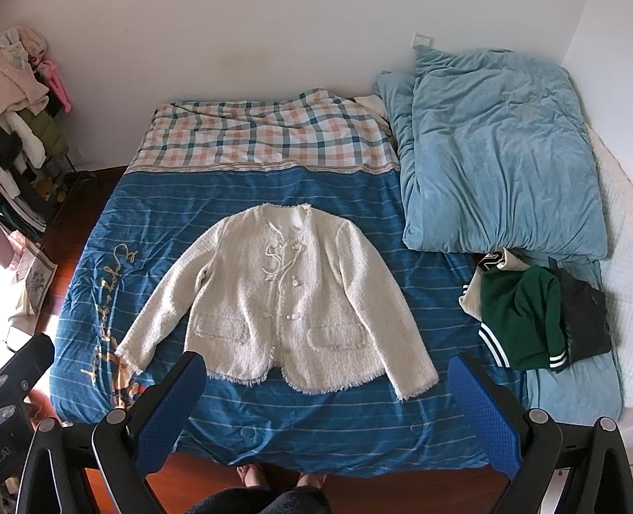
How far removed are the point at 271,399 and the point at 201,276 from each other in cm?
40.6

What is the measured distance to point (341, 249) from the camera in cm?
88.4

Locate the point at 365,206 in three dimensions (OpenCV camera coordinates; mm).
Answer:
(169, -176, 983)

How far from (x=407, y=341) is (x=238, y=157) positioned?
0.90 metres

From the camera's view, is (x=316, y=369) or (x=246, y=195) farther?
(x=246, y=195)

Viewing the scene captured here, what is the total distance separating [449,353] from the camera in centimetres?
76.2

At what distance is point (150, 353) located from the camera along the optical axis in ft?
2.33

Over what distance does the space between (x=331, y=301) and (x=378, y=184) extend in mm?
486

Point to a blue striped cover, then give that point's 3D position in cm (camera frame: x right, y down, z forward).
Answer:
(329, 197), at (4.5, -20.6, 98.1)

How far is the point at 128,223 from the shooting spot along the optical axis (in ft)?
3.01

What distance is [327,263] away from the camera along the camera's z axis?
2.836ft

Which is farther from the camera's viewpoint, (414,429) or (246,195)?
(246,195)

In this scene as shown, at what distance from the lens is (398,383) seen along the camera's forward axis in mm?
702

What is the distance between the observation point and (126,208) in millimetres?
941

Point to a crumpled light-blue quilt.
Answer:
[503,154]

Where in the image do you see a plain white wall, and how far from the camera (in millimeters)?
(282, 23), 856 millimeters

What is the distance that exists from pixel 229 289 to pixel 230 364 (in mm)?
221

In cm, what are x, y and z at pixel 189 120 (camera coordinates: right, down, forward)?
(-59.6, -63.3, 114.5)

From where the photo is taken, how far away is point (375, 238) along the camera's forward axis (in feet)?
3.04

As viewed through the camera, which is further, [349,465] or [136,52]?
[136,52]
